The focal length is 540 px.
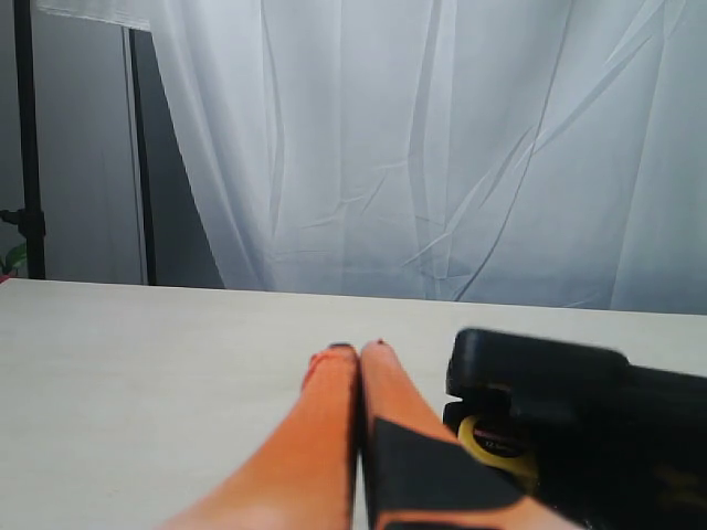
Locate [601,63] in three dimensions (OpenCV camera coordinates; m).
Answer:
(0.292, -0.207, 0.641)

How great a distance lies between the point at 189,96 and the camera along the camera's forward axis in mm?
694

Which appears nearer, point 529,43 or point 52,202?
point 529,43

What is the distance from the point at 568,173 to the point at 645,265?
6.53 inches

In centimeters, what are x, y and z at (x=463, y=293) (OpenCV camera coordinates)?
(15.7, 7.4, 76.2)

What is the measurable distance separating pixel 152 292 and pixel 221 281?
14.7 cm

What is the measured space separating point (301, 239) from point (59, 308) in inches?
11.82

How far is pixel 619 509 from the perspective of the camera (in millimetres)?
154

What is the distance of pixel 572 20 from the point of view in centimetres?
62.9

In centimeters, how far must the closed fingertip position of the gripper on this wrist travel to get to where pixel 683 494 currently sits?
9.8

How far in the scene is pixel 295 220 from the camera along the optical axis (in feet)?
2.42

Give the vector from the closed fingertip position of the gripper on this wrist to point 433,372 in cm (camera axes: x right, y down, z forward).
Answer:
(7.5, 9.2, 39.2)

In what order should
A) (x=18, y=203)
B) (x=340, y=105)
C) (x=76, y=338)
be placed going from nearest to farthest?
(x=76, y=338) → (x=340, y=105) → (x=18, y=203)

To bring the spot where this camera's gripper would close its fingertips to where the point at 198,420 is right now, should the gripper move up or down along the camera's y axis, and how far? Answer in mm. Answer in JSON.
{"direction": "down", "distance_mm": 109}

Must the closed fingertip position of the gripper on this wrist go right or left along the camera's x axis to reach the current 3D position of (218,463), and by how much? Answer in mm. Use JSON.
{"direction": "left", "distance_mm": 94}

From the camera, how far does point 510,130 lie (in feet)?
2.23

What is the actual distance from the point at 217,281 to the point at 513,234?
0.44 metres

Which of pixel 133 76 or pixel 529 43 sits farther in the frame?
pixel 133 76

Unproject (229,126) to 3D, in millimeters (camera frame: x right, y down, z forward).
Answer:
(-157, -147, 702)

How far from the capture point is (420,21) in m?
0.64

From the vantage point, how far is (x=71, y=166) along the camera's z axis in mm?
892

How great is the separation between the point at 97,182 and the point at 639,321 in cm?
81.6

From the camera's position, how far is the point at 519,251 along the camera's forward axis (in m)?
0.73

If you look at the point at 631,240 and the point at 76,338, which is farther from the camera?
the point at 631,240

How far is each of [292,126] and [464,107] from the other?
0.22 meters

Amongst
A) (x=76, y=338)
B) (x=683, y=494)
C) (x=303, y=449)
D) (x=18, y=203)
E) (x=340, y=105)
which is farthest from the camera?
(x=18, y=203)

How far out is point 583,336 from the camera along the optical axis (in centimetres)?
59.5
